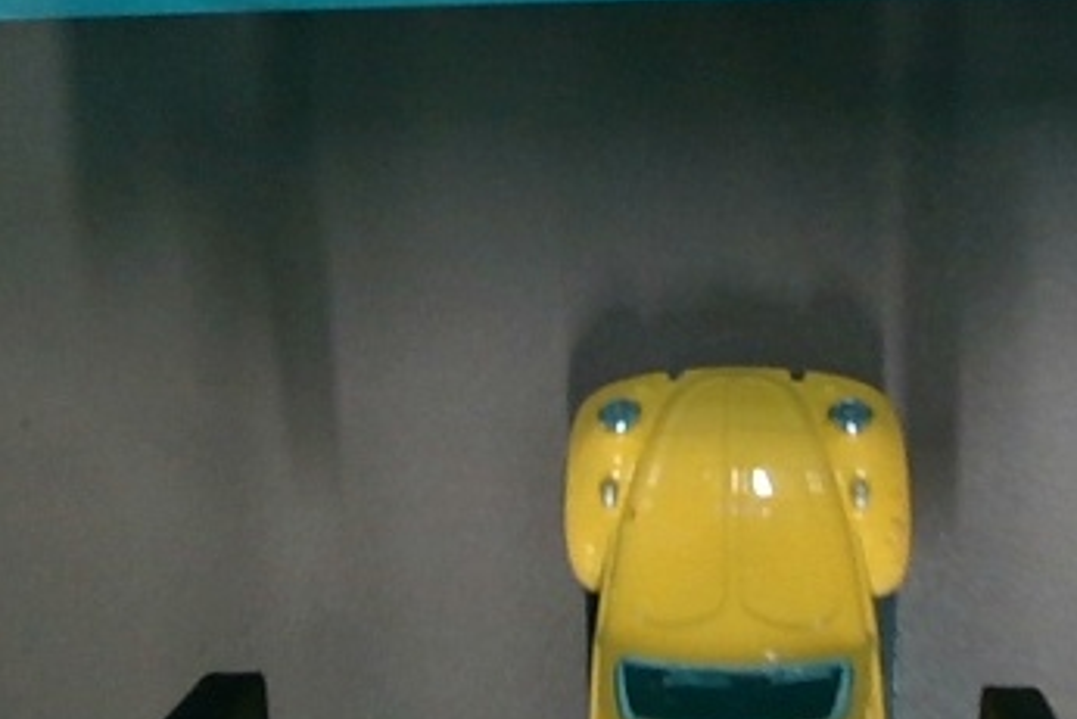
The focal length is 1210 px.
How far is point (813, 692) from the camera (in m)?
0.153
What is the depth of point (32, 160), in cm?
18.2
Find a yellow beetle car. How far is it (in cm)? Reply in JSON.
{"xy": [736, 493], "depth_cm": 15.8}
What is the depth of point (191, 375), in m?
0.186
